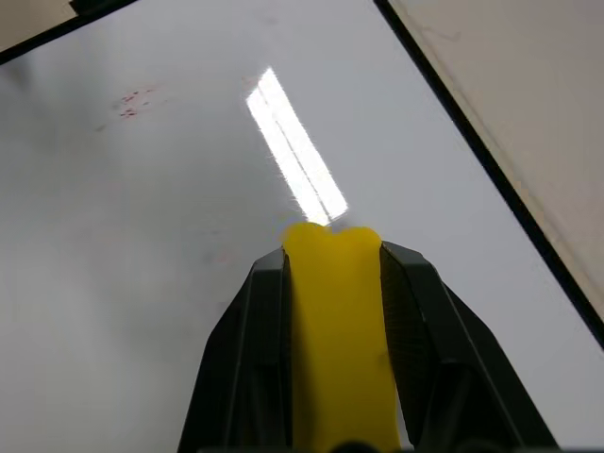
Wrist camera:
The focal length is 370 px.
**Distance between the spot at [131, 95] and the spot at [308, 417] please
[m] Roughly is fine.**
0.12 metres.

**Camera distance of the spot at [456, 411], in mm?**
63 millimetres.

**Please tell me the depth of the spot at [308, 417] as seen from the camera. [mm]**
79 millimetres.

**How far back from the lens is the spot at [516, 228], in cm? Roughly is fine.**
12 centimetres.

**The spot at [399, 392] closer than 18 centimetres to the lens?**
Yes.

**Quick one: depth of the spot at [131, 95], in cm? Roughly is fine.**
14 centimetres.

